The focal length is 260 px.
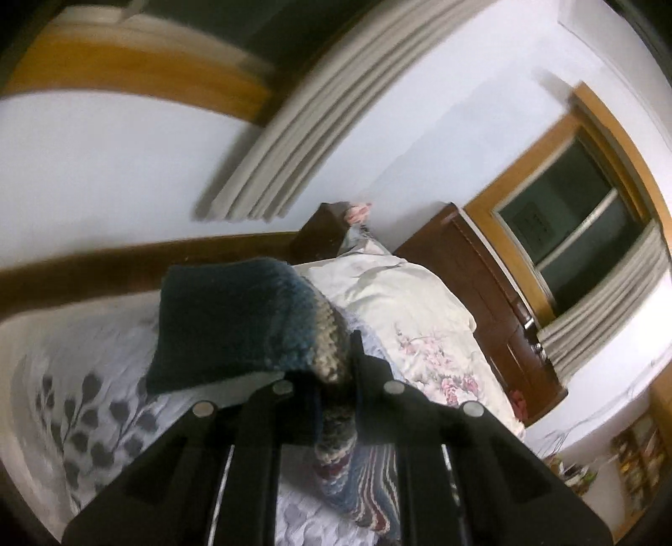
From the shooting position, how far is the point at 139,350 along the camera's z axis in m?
0.201

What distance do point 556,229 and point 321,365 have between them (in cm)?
212.3

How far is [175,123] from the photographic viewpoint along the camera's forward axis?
0.595 m

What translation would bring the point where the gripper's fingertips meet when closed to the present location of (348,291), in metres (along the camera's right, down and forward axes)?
(0.042, 0.025, 0.842)

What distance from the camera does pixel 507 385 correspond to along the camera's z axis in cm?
148.2

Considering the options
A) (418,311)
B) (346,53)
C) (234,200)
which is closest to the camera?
(346,53)

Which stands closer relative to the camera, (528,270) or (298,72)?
(298,72)

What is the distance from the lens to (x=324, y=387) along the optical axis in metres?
0.087

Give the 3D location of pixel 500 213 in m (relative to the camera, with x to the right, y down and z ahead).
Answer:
(1.199, -0.456, 1.599)

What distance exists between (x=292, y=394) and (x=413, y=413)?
0.127 feet

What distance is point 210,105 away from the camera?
0.628 metres

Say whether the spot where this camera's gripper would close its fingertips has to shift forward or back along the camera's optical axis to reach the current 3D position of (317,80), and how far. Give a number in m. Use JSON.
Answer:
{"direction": "forward", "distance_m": 0.521}

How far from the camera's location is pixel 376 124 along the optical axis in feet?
4.090

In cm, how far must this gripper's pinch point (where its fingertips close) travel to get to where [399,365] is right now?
79.6

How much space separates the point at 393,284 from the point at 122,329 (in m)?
1.093

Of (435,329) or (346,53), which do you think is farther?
(435,329)

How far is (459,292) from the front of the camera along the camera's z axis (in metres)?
1.626

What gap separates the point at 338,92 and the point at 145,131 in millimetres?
653

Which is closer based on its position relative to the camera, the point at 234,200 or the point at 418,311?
the point at 234,200

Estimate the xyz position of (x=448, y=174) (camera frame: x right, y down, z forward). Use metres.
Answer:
(0.810, -0.734, 1.659)

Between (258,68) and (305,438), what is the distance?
3.088 feet

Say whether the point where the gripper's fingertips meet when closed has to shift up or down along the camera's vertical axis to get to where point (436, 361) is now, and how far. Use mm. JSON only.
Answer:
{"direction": "down", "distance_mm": 342}

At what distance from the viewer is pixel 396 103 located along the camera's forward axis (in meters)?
1.165

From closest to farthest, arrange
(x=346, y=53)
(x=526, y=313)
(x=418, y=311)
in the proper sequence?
(x=346, y=53)
(x=418, y=311)
(x=526, y=313)

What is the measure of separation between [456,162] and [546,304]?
124.4 cm

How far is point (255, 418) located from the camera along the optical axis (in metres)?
0.064

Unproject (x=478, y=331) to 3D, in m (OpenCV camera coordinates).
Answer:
(0.977, 0.384, 1.580)
